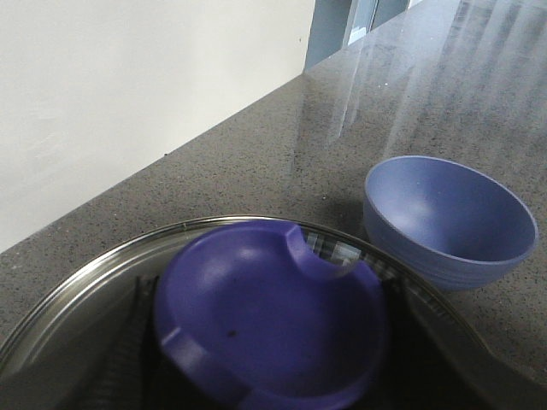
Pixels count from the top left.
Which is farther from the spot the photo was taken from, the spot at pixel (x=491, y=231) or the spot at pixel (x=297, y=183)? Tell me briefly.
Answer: My answer is the spot at pixel (x=297, y=183).
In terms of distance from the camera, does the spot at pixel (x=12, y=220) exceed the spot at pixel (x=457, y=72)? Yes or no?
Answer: no
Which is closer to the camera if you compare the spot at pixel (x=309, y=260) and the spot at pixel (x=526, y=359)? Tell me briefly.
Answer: The spot at pixel (x=309, y=260), by the look of it.
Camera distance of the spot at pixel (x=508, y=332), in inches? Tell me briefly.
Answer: I'd estimate 14.1 inches.
